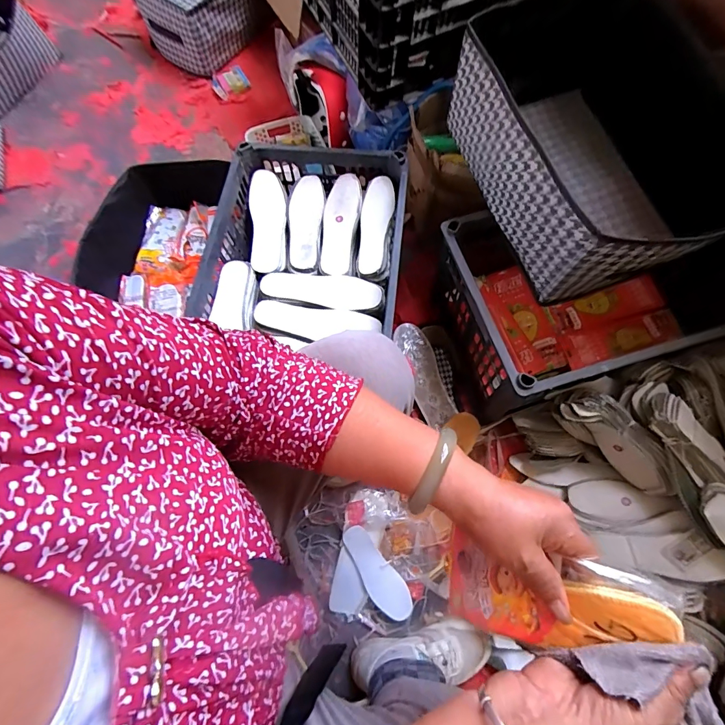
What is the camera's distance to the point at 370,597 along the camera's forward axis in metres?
0.724

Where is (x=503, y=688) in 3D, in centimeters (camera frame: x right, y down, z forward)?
(9.8, 22.6, 27.4)

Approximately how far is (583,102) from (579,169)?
141 millimetres

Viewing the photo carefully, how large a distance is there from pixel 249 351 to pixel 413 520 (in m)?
0.562

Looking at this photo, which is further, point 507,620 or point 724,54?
point 724,54

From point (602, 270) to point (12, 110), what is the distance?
1948mm

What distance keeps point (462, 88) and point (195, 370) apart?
0.638 metres

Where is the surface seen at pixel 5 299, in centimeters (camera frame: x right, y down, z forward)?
(-17.5, -3.1, 19.3)

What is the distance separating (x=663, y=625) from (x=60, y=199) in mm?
1586

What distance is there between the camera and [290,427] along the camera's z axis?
326mm

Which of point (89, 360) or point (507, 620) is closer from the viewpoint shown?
point (89, 360)

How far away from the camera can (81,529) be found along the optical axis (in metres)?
0.187

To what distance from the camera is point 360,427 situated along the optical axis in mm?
316

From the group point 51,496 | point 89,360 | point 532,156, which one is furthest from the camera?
point 532,156

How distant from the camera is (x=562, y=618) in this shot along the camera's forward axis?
0.925 ft

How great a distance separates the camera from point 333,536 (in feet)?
2.530

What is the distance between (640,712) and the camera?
9.39 inches

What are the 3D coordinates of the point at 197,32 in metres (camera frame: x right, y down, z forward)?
(-0.529, -1.055, 1.264)

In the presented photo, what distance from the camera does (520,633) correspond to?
0.979 feet

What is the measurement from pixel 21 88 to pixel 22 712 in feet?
6.435

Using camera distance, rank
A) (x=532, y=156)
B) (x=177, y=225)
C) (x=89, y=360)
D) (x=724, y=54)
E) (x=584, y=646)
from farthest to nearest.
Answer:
(x=177, y=225), (x=724, y=54), (x=532, y=156), (x=584, y=646), (x=89, y=360)

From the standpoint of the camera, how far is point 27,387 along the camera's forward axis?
7.55 inches

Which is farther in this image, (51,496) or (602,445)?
(602,445)
